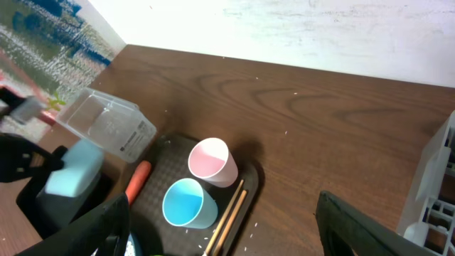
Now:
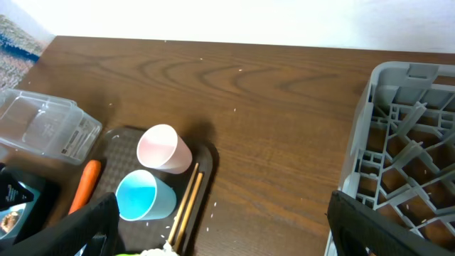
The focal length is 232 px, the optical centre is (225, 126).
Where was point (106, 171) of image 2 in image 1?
[155, 173]
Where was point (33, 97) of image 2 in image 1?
[102, 97]
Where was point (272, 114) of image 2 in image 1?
[325, 143]
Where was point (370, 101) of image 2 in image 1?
[446, 145]
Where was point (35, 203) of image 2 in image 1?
[90, 193]
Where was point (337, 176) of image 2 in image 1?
[395, 220]
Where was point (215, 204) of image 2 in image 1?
[255, 224]
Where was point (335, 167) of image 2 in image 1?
[393, 210]
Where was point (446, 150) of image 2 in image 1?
out of view
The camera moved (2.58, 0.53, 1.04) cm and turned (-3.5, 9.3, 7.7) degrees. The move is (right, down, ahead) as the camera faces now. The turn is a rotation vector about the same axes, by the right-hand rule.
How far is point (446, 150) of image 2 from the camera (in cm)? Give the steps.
Same point in image 1: out of view, so can't triangulate
Depth by eye ≈ 31.9 cm
